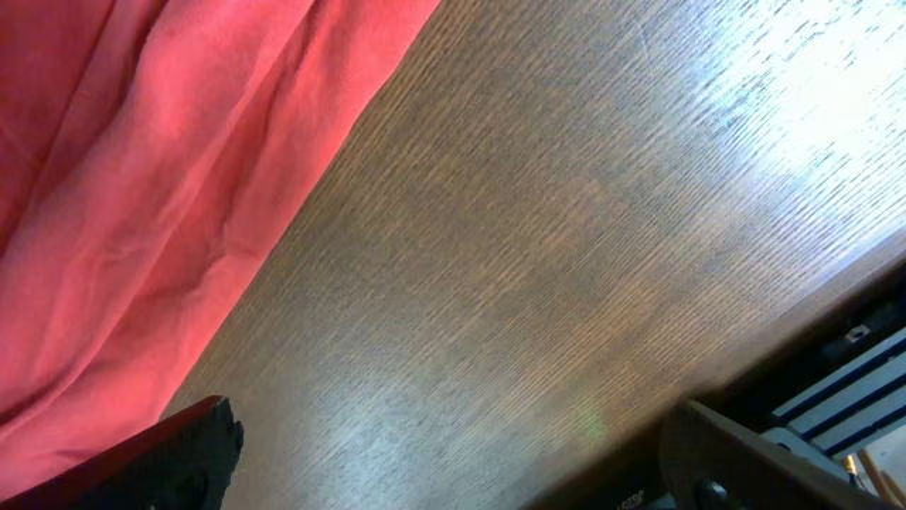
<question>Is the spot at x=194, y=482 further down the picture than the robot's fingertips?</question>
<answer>yes</answer>
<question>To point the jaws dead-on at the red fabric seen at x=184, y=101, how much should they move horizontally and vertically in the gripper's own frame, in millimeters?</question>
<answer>89 mm left, then 54 mm up</answer>
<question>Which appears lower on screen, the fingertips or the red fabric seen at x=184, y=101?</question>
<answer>the fingertips</answer>
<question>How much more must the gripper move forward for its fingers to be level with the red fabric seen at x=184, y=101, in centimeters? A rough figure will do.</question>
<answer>9 cm</answer>
